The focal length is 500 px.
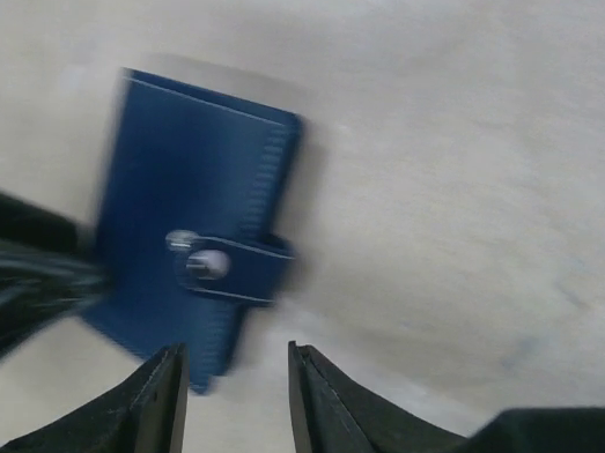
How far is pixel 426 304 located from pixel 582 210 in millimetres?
53

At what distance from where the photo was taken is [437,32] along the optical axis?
0.163m

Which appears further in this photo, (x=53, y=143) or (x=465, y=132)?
(x=53, y=143)

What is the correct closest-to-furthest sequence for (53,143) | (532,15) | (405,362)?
(532,15), (405,362), (53,143)

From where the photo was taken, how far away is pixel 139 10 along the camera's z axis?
19.9 cm

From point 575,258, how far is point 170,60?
0.156 m

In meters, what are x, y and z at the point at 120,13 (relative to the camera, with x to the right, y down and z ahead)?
(-0.075, -0.088, 0.201)

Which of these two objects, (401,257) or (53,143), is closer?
(401,257)

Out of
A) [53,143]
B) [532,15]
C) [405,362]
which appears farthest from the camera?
[53,143]

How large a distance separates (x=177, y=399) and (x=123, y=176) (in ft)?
0.346

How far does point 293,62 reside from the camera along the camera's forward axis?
0.587 feet

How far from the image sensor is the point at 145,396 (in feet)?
0.303

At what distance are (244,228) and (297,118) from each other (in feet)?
0.138

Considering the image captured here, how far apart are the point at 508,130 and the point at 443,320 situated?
6.2 centimetres

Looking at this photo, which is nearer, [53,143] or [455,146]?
[455,146]

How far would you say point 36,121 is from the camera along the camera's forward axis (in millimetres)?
222

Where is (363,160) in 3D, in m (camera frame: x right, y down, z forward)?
(0.020, -0.022, 0.173)

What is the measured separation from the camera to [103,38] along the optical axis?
20.6cm

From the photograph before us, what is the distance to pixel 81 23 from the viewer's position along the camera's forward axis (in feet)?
0.685

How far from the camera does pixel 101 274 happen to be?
0.184 metres

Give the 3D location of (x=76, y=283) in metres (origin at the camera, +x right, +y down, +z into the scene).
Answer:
(-0.082, 0.021, 0.175)

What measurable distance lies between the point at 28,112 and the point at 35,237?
0.244ft

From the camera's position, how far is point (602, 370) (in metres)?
0.155
